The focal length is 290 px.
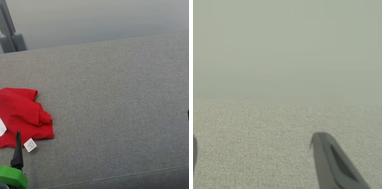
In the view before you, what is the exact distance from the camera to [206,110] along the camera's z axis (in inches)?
17.91

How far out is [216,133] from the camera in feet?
1.261

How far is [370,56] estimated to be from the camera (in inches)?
32.28

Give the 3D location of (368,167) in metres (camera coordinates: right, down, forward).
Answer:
(0.094, 0.086, 0.358)

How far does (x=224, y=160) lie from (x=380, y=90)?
628 mm

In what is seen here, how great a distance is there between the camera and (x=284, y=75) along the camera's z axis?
0.810 metres

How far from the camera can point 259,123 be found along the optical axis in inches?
16.86

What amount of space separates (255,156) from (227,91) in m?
0.486

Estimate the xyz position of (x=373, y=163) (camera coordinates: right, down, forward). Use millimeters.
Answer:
(103, 84, 368)

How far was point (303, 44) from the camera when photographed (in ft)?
2.575

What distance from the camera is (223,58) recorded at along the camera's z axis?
77.3 cm

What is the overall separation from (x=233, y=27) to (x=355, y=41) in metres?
0.312

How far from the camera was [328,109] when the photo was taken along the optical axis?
507mm

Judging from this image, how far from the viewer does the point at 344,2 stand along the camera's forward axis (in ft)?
2.491

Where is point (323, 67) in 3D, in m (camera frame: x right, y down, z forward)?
(0.093, -0.070, 0.814)

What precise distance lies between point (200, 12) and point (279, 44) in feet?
0.694
